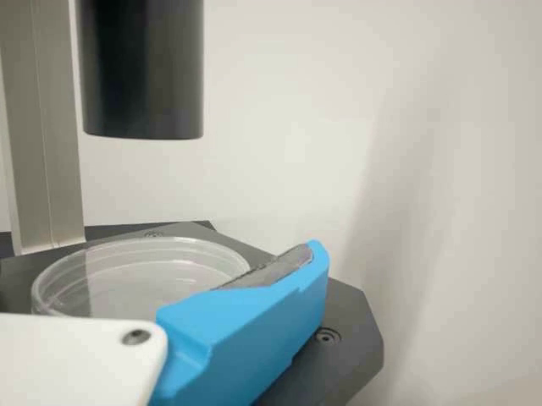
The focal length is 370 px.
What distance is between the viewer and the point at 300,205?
36.2 cm

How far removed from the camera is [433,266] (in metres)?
0.29

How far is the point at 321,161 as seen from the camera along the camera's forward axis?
0.34 meters

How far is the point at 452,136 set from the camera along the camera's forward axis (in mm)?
265

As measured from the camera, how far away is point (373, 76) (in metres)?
0.30

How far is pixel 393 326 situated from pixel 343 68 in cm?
22.2

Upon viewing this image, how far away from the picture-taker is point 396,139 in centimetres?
29.2

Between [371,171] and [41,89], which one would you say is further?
[371,171]

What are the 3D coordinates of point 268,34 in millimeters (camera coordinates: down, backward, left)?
(-158, -349, 3)

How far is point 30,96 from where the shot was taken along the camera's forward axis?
0.711 feet

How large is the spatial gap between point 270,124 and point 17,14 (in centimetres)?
21.6

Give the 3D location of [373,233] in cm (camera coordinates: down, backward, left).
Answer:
(2.7, -31.9, -8.8)

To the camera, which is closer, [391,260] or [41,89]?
[41,89]

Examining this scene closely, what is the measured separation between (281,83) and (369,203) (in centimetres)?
14.0

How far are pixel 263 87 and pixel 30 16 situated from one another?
0.658 ft

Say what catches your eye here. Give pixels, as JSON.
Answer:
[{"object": "microscope stage", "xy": [343, 334]}, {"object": "clear petri dish", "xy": [136, 276]}, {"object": "black objective", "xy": [143, 68]}]

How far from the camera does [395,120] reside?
11.42 inches
